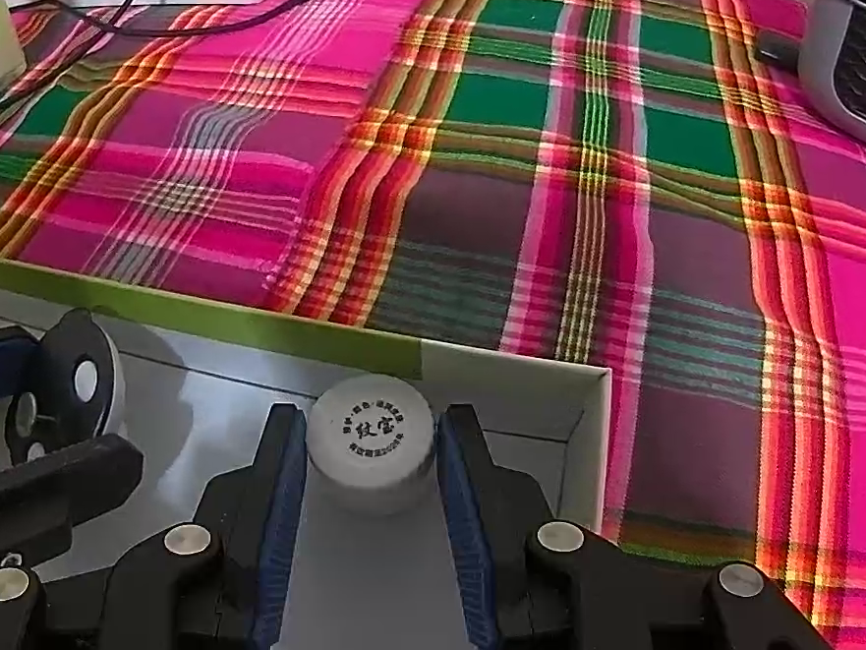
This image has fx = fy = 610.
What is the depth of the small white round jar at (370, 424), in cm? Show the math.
Actual size ≈ 2.9 cm
Edges: (370, 374), (370, 511)
Size in the image = 511 - 374 = 137 px
Distance from the camera = focal length · actual size / size in the image = 610 · 2.9 / 137 = 12.9 cm
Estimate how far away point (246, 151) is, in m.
0.209
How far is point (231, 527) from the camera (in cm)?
8.1
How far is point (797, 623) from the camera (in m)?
0.053
